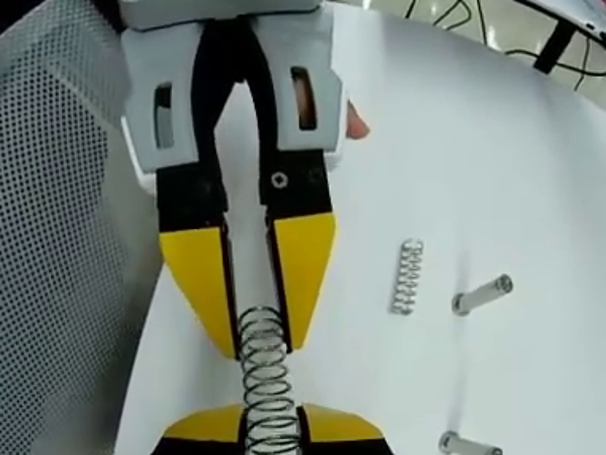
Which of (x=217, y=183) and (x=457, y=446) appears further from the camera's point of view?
(x=457, y=446)

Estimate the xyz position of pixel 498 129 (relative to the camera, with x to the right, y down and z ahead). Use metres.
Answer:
(0.212, -0.109, 0.310)

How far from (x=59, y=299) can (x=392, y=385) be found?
0.743 ft

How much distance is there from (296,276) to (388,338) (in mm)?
133

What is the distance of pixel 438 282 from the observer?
0.23 m

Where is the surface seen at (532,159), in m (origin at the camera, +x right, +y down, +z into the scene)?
(0.249, -0.078, 0.299)

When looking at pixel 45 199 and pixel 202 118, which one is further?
pixel 45 199

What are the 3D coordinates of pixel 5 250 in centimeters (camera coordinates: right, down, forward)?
(-16.4, 0.8, 13.3)

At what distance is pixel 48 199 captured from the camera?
161 mm

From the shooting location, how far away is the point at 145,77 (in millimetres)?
104

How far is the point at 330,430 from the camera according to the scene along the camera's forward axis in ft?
0.28

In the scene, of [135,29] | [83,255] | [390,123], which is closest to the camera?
[135,29]

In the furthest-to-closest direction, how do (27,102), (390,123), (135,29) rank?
(390,123)
(27,102)
(135,29)

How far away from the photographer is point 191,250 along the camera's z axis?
107mm

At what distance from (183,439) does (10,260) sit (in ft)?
0.50

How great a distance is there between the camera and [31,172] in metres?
0.15

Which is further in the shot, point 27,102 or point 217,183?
point 27,102

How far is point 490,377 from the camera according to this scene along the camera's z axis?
20.5cm

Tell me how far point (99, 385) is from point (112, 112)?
205 millimetres

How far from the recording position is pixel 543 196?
0.919 ft

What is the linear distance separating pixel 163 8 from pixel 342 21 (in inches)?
13.60

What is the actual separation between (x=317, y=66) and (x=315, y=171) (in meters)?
0.04

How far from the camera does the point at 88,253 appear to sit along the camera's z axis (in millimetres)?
197
